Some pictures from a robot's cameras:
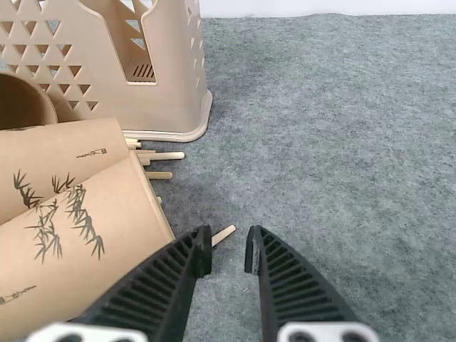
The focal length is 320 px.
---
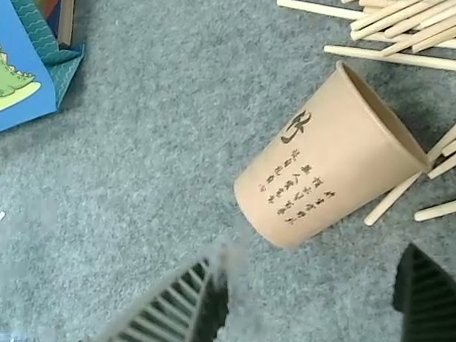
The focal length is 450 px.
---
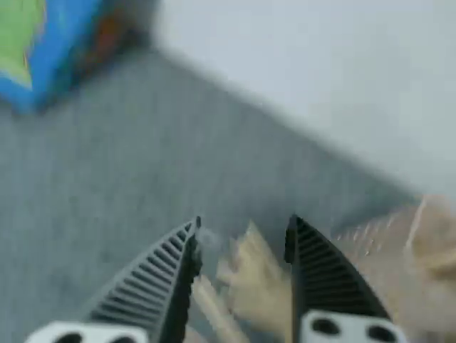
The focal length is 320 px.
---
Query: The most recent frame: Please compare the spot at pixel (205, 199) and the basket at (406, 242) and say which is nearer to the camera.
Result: The basket at (406, 242).
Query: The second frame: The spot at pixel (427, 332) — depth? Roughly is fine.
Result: 4 in.
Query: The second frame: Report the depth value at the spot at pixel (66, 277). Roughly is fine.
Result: 15 in.
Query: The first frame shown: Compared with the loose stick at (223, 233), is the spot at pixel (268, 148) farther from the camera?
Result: Yes.
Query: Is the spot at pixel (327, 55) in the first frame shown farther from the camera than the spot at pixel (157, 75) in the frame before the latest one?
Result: No.
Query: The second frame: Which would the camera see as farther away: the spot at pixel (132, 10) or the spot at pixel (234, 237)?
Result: The spot at pixel (132, 10).
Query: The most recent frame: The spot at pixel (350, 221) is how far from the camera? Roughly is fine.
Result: 16 in.
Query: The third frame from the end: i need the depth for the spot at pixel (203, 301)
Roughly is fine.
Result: 7 in.
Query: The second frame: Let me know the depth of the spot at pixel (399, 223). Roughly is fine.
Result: 10 in.
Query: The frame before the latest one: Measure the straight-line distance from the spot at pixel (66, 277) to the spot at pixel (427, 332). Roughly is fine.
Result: 14 in.
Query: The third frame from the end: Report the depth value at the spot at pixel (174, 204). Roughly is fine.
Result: 9 in.
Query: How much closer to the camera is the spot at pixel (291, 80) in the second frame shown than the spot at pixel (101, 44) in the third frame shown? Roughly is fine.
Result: 4 in.
